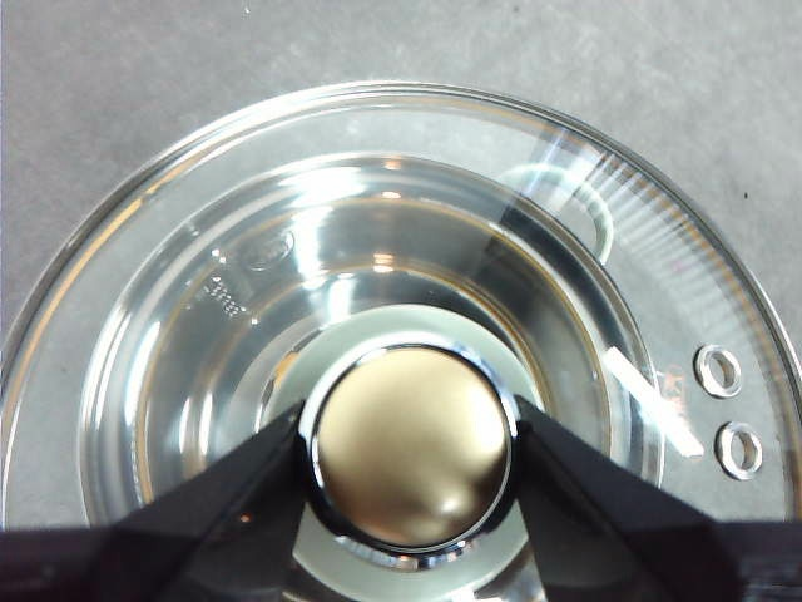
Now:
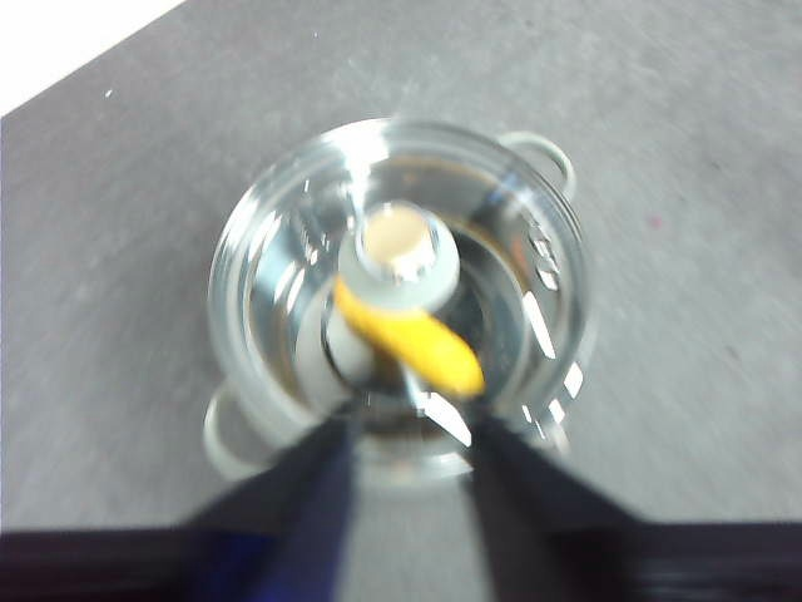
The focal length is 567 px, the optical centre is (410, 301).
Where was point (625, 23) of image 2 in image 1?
[631, 14]
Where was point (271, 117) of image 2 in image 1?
[187, 119]
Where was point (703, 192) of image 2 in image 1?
[732, 227]
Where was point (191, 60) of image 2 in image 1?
[79, 41]
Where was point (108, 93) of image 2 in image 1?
out of view
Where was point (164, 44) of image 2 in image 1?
[44, 19]
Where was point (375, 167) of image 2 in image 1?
[332, 211]
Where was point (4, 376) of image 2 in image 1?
out of view
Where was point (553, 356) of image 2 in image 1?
hidden
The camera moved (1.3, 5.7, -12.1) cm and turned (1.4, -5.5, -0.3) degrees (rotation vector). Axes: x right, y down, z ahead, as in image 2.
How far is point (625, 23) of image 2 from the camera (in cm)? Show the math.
Same point in image 1: (631, 14)
Lens distortion: small
Without the rotation = (631, 14) rotated by (-1.4, 5.5, 0.3) degrees = (695, 21)
Parallax in x = 695 − 625 = 70 px
Pixels from centre = 695 − 410 = 285 px
Depth = (focal length × move right − pixels from centre × move ahead) ÷ parallax = (567 × 1.3 − 285 × (-12.1)) ÷ 70 = (737.1 − (-3448.5)) ÷ 70 = 4185.6 ÷ 70 = 59.8 cm
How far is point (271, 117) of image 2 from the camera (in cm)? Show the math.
Same point in image 1: (187, 119)
Lens distortion: small
Without the rotation = (187, 119) rotated by (-1.4, 5.5, 0.3) degrees = (250, 139)
Parallax in y = 139 − 117 = 22 px
Pixels from centre = 139 − 301 = -162 px
Depth = (focal length × move down − pixels from centre × move ahead) ÷ parallax = (567 × 5.7 − (-162) × (-12.1)) ÷ 22 = (3231.9 − 1960.2) ÷ 22 = 1271.7 ÷ 22 = 57.8 cm
